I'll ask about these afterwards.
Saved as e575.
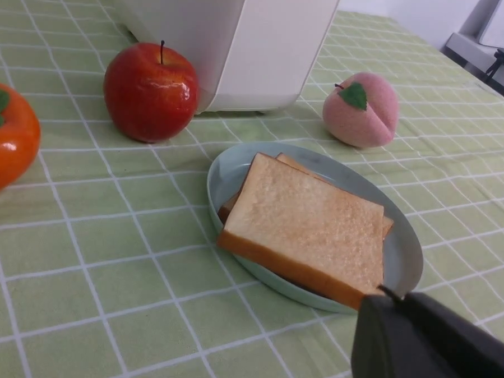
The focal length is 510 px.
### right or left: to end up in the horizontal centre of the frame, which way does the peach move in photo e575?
Left

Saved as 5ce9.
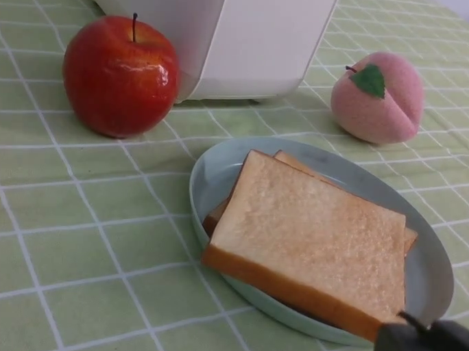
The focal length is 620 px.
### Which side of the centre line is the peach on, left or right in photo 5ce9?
Right

